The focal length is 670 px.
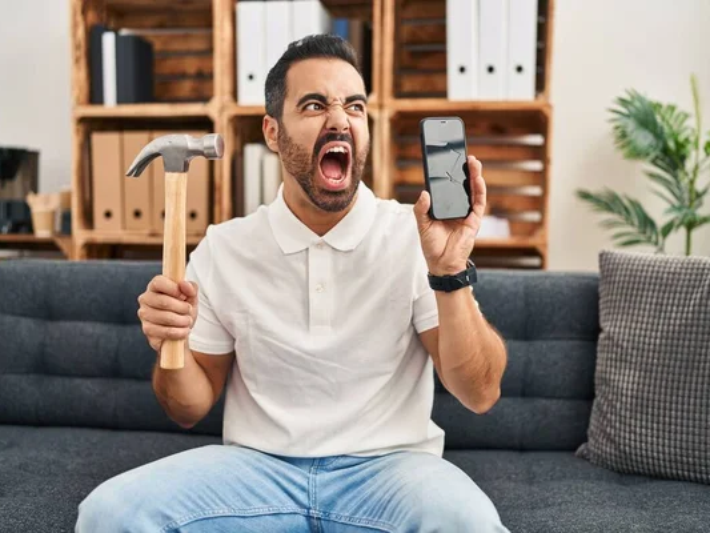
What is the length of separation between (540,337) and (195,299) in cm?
89

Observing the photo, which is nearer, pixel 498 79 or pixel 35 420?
pixel 35 420

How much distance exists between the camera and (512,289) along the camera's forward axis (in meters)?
1.59

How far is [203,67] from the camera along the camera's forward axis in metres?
2.83

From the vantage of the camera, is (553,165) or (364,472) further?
(553,165)

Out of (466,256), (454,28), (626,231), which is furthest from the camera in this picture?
(626,231)

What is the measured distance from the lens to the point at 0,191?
2.70 metres

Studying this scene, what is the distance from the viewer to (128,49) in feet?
8.17

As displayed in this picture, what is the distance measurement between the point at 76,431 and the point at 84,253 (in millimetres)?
1079

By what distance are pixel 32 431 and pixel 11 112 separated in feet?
6.28

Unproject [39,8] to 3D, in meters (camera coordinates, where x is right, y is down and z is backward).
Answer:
(-1.39, -1.13, -2.97)

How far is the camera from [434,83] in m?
2.72

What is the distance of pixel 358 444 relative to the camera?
3.75ft

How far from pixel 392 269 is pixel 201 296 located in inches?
14.0

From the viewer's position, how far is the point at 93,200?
2.52m

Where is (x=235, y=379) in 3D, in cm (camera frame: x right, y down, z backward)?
(-22, 21, -126)

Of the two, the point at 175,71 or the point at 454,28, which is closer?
the point at 454,28

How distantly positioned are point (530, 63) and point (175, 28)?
1500mm

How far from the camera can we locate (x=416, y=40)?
2696 mm

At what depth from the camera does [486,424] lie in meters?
1.54

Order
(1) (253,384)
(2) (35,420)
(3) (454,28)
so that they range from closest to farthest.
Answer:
(1) (253,384)
(2) (35,420)
(3) (454,28)

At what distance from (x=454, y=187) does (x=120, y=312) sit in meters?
1.02

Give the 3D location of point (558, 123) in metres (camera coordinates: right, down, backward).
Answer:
(0.84, -0.59, -2.77)
